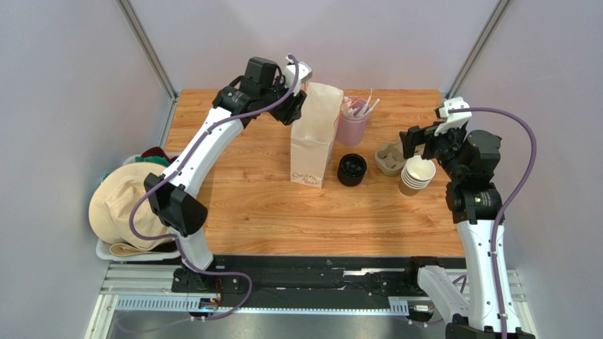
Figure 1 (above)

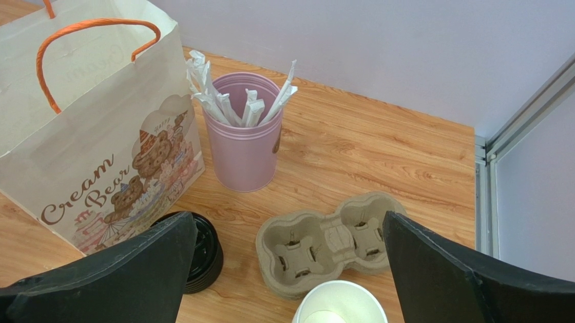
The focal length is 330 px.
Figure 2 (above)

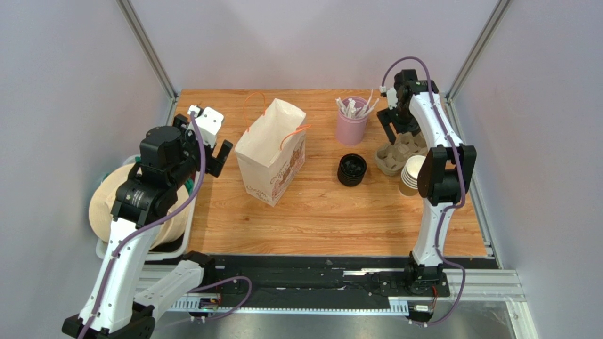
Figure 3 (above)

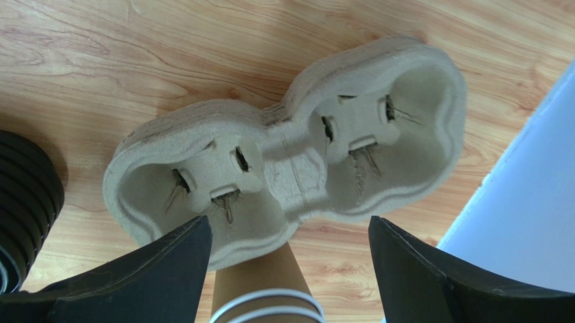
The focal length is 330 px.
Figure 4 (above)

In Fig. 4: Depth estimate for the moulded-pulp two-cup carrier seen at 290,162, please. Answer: 0.190 m
